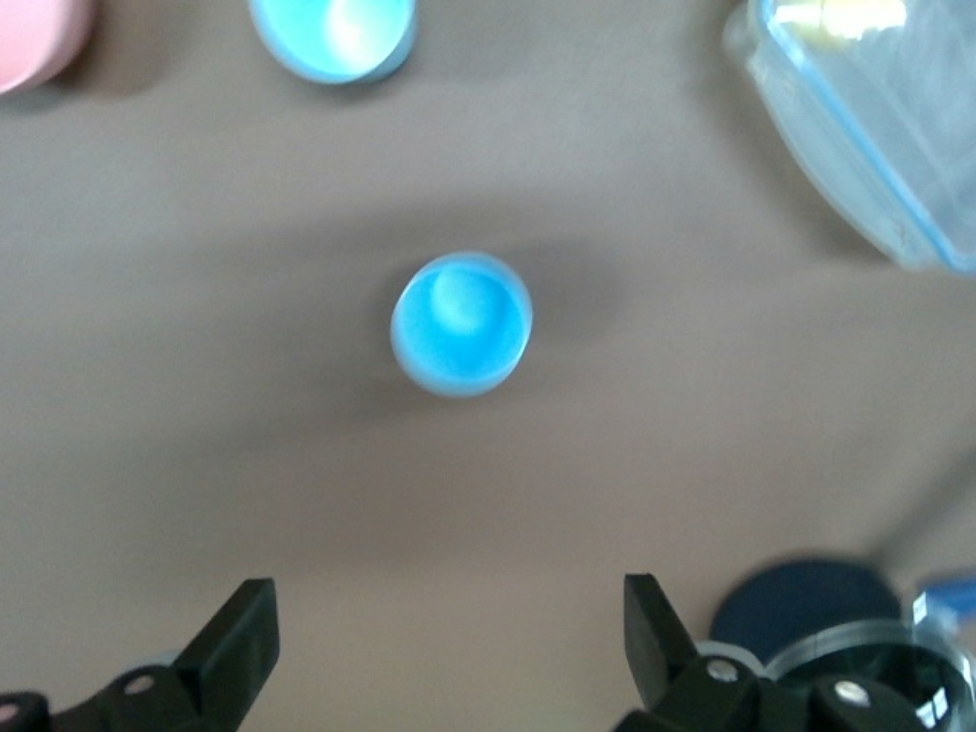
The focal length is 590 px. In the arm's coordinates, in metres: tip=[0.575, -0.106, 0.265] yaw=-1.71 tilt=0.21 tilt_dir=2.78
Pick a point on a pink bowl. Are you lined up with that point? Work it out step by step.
Pink bowl: pixel (41, 31)
Where the gripper would land: (486, 358)
Gap right in the image ≈ -0.269 m
Gap up in the image ≈ 0.192 m
Image right, in the arm's axes = (cos(yaw), sin(yaw)) = (cos(-1.71), sin(-1.71)) = (-0.139, -0.990)
Image up, in the arm's axes = (-sin(yaw), cos(yaw)) = (0.990, -0.139)
Move = gap right × image right + gap up × image up = -0.269 × (-0.139, -0.990) + 0.192 × (0.990, -0.139) = (0.227, 0.240) m
Goal = tip + move = (0.575, -0.106) + (0.227, 0.240) = (0.802, 0.134) m
Distance to move = √(0.227² + 0.240²) = 0.330 m
Lined up (within 0.02 m)? 0.330 ≥ 0.02, so no
